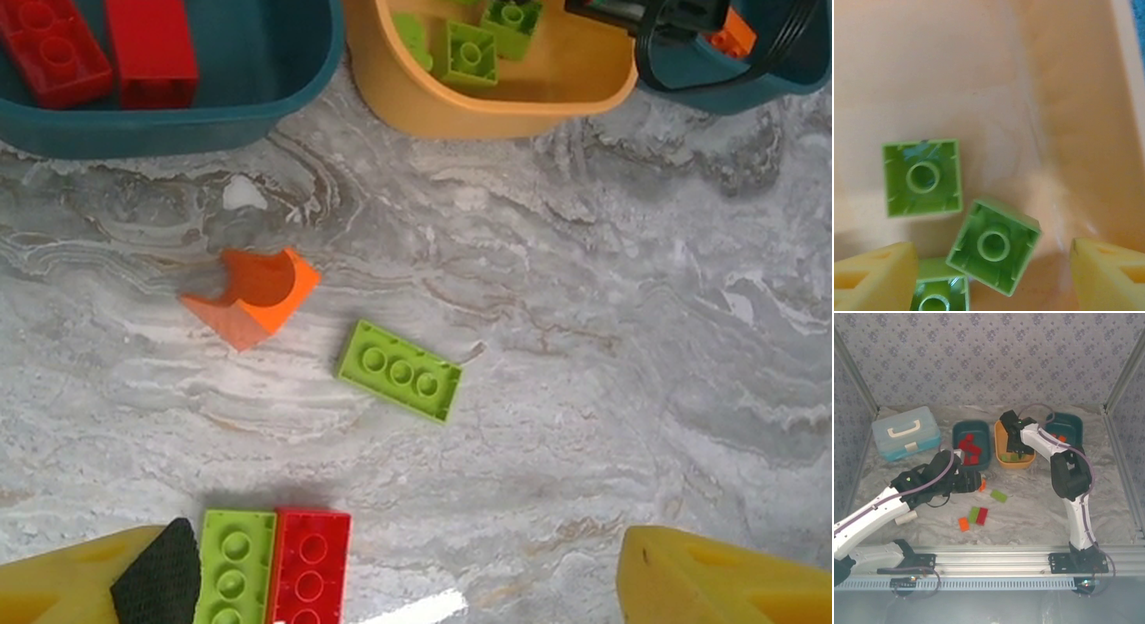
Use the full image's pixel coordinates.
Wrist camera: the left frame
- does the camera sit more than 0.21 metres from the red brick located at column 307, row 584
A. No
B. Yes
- B
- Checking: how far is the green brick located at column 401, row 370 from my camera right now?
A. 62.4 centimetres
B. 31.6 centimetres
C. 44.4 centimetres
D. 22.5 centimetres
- B
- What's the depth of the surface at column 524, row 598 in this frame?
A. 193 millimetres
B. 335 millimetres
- B
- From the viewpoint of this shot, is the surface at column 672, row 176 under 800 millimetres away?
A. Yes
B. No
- A
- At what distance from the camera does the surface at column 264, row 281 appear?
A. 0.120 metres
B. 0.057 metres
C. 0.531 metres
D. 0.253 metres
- D
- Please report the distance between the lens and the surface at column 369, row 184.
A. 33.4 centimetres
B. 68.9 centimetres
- A
